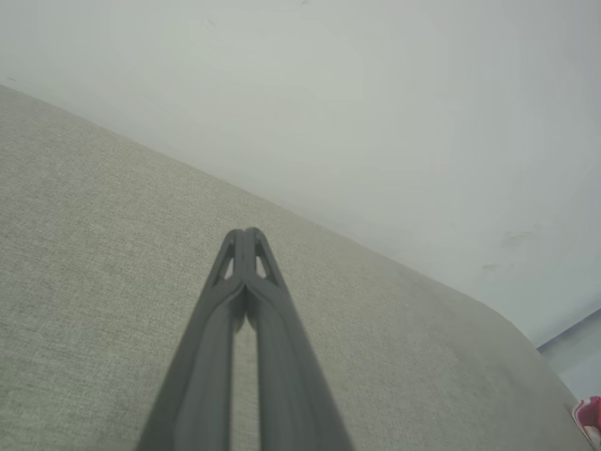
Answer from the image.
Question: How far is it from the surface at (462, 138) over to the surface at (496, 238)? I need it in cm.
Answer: ~31.3 cm

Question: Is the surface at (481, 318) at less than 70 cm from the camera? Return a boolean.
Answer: True

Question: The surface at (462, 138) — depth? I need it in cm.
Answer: ~63.8 cm

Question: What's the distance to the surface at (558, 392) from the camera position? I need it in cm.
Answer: ~49.8 cm

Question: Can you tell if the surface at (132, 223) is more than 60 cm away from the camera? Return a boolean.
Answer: False

